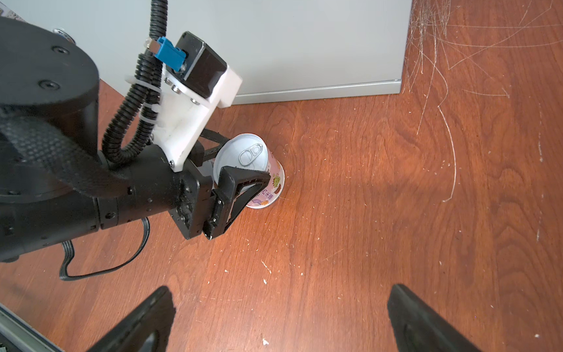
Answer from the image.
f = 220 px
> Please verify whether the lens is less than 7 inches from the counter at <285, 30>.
no
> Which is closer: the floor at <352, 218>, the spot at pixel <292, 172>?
the floor at <352, 218>
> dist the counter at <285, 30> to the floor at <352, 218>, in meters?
0.218 meters
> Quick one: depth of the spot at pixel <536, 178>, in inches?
8.4 inches
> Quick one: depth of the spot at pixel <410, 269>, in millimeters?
221 millimeters
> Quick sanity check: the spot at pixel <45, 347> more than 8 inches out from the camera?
yes
